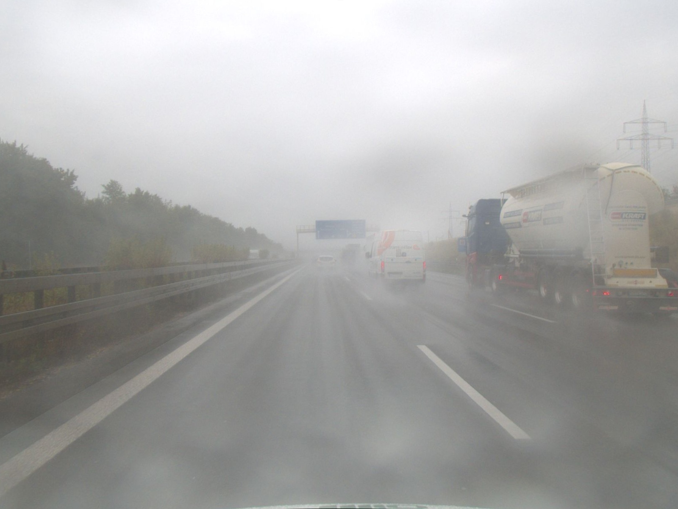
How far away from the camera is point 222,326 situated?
47.9ft

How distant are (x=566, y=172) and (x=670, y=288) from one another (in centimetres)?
356

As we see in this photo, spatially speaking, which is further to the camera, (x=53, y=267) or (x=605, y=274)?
(x=53, y=267)

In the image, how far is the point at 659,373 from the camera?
15943mm

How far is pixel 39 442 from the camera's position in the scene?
5541 mm

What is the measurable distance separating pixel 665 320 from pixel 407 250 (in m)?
12.8

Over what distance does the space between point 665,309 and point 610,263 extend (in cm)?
156

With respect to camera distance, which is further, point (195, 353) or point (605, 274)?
point (605, 274)

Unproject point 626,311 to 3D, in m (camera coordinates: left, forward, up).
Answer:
(-6.32, 15.04, -1.19)

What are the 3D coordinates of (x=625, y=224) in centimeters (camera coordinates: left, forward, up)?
(-696, 1664, 70)

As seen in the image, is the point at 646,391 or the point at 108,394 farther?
the point at 646,391

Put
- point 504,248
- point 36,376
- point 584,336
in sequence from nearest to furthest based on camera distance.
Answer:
1. point 36,376
2. point 584,336
3. point 504,248

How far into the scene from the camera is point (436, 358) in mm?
10058

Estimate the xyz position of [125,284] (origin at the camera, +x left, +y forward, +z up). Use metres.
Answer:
(4.81, 15.36, -0.65)

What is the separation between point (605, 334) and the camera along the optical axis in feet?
53.6

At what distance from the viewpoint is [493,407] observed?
6.87 metres

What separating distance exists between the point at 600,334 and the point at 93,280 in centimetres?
1146

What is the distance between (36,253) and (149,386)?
1112cm

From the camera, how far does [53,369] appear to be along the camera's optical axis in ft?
30.4

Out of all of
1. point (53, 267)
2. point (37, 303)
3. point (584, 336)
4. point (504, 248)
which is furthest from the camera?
point (504, 248)

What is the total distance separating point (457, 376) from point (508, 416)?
6.98ft

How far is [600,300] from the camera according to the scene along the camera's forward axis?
53.2 ft

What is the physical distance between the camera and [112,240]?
14576 millimetres
